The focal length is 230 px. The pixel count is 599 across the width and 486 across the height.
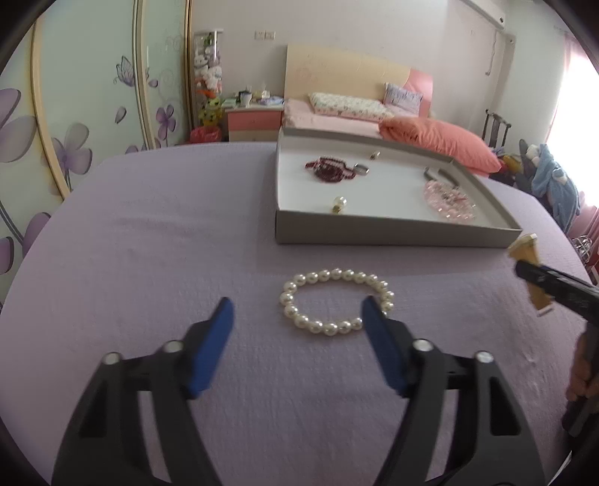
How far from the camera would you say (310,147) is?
1.062 feet

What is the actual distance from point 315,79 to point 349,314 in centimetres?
210.2

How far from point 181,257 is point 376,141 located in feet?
1.061

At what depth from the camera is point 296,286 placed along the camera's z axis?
0.524 feet

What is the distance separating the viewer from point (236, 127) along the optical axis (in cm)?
165.5

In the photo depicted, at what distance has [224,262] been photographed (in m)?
0.174

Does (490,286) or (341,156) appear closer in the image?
(490,286)

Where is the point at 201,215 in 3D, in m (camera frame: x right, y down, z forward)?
(-0.095, -0.028, 0.210)

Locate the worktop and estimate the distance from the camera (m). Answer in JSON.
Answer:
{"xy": [150, 232], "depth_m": 0.189}

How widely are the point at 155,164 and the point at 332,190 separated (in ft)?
0.859

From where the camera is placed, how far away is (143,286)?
0.149 meters

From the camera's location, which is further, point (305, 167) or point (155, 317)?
point (305, 167)

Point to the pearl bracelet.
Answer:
[335, 301]

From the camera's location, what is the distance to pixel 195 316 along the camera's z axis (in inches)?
5.47

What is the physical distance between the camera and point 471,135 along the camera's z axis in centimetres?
100.9

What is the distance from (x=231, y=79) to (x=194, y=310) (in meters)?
2.158

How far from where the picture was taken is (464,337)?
138 mm

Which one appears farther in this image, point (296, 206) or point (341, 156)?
point (341, 156)

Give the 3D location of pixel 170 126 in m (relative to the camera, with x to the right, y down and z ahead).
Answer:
(-0.981, -0.899, 1.395)
